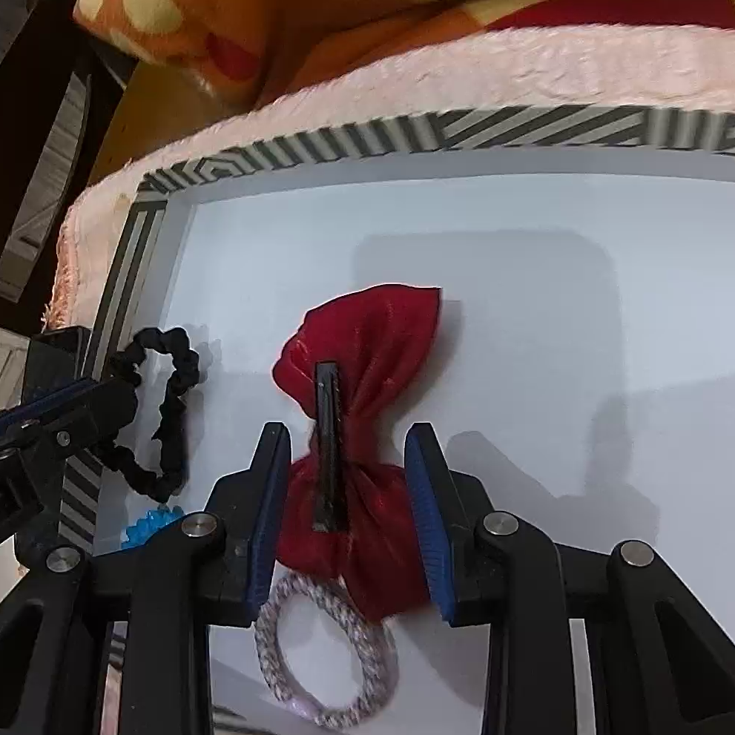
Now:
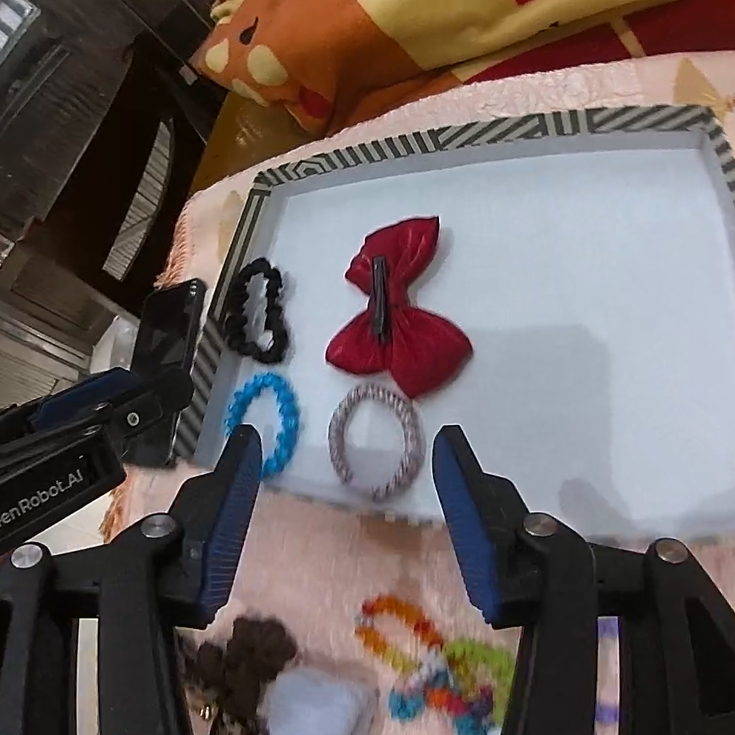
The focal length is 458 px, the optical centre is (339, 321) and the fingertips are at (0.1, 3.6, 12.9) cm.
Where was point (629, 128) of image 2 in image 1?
out of view
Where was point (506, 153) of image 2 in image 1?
[573, 166]
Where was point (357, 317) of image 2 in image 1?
[290, 461]
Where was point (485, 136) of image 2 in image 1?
[532, 133]
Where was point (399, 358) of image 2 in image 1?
[357, 554]
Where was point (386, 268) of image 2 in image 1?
[339, 388]
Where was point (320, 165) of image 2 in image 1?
[235, 164]
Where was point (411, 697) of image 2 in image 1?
out of view
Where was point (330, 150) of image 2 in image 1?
[249, 142]
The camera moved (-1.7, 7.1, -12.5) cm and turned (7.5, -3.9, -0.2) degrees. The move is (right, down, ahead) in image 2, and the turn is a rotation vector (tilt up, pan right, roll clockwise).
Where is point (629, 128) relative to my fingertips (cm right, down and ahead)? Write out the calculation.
Match in image 1: out of view, so can't triangulate
Estimated depth ~ 21.4 cm
Right of the camera ~ 17.1 cm
Down from the camera ~ -11.4 cm
Offset = (right, down, depth) - fingertips = (17.1, -11.4, 21.4) - (0.1, 3.6, 12.9) = (17.0, -15.0, 8.5) cm
Would the fingertips close on that exact spot? no
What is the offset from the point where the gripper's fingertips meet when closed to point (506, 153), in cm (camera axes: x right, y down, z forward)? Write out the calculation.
Match in image 1: (573, 166)
Lens distortion: significant, but it mostly cancels in the depth
Corrected for the turn = (573, 166) rotated by (-7.5, 3.9, 0.2) degrees = (605, 227)
Shift in x = 605 - 506 = 99 px
Pixels from centre = 605 - 339 = 266 px
Depth = (focal length * move right - pixels from centre * move ahead) / shift = (458 * (-1.7) - 266 * (-12.5)) / 99 = (-778.6 - (-3325)) / 99 = 2546.4 / 99 = 25.7 cm
Right of the camera ~ 10.3 cm
Down from the camera ~ -10.4 cm
Offset = (right, down, depth) - fingertips = (10.3, -10.4, 25.7) - (0.1, 3.6, 12.9) = (10.2, -14.0, 12.8) cm
Would the fingertips close on that exact spot? no
